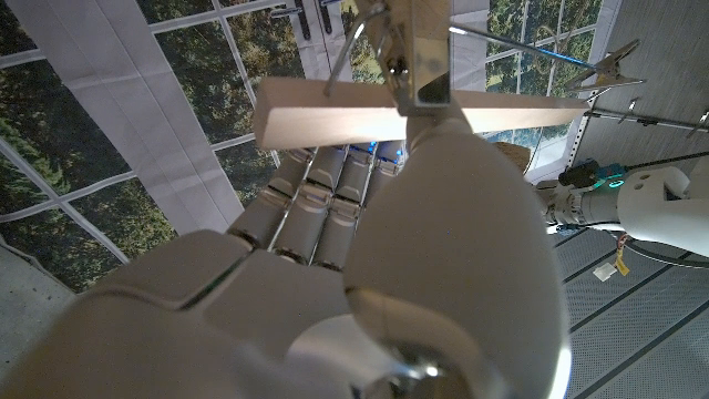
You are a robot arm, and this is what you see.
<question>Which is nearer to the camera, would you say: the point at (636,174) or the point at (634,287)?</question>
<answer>The point at (636,174).</answer>
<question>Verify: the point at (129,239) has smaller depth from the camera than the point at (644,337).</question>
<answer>Yep.</answer>
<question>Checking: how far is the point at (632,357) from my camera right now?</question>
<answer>Approximately 114.5 cm.</answer>
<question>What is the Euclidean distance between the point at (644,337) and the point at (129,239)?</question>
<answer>Approximately 206.1 cm.</answer>
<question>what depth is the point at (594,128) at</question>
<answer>Approximately 166.8 cm.</answer>
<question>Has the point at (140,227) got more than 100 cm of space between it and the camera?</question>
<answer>Nope.</answer>
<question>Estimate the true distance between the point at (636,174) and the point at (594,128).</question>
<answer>Approximately 195.1 cm.</answer>
